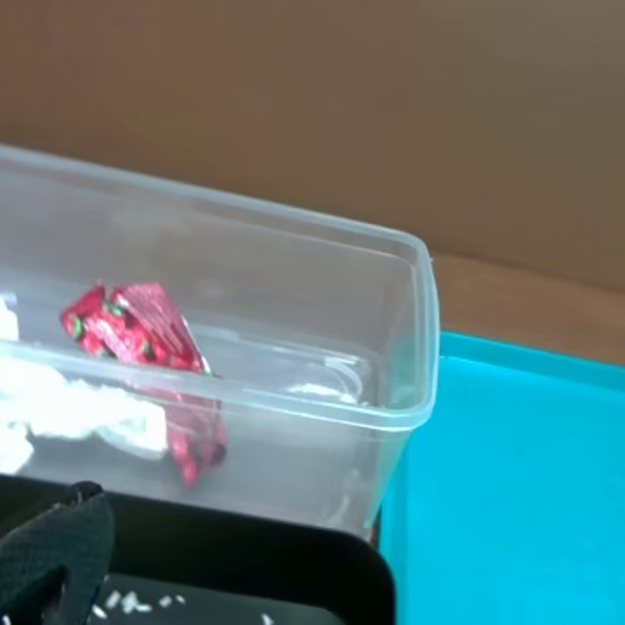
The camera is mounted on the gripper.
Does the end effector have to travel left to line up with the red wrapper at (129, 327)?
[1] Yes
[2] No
[1]
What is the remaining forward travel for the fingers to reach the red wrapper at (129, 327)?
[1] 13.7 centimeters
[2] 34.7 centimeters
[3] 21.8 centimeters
[3]
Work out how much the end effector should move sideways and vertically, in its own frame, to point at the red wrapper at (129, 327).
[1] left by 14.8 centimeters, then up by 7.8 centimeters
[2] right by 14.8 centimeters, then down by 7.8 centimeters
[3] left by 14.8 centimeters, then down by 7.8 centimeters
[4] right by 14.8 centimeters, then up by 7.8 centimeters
[3]
